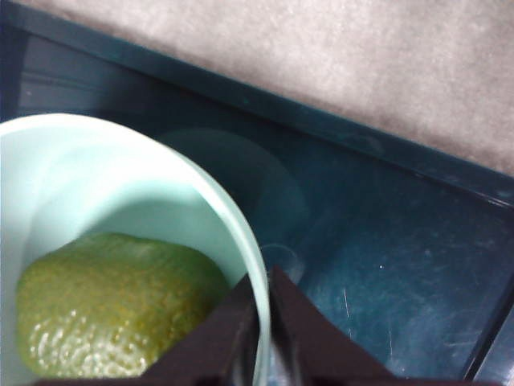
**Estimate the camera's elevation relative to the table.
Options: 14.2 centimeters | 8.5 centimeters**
14.2 centimeters

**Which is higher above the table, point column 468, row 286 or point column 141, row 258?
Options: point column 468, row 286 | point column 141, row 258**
point column 141, row 258

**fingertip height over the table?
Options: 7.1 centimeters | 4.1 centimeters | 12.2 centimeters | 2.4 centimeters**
2.4 centimeters

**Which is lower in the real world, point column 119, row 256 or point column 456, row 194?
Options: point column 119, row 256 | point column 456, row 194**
point column 456, row 194

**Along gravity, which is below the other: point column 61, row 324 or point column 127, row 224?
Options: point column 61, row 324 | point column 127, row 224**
point column 127, row 224

